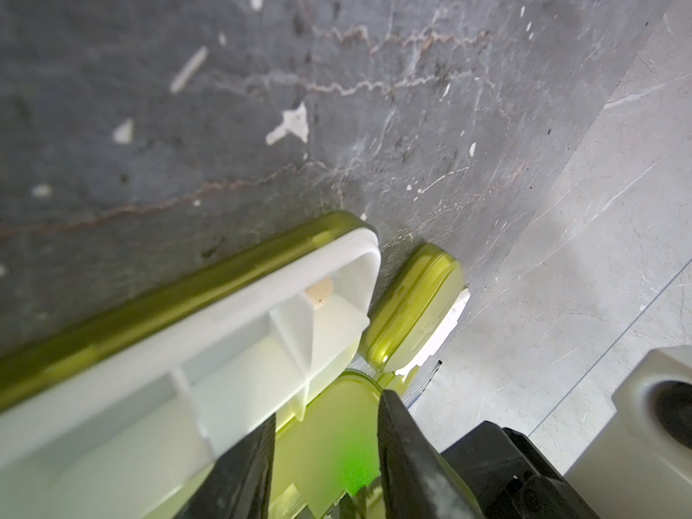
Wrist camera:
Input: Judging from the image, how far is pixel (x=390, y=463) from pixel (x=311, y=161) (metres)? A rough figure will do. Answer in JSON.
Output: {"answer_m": 0.08}
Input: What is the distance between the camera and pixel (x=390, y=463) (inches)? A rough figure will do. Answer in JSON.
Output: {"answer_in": 3}
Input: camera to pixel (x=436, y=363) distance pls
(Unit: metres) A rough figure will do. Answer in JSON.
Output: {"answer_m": 0.58}
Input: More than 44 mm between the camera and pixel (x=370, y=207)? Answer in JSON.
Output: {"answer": true}
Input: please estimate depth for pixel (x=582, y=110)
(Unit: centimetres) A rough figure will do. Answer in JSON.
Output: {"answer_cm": 30}
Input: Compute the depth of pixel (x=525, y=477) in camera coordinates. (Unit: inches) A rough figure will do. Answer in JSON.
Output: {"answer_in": 5}
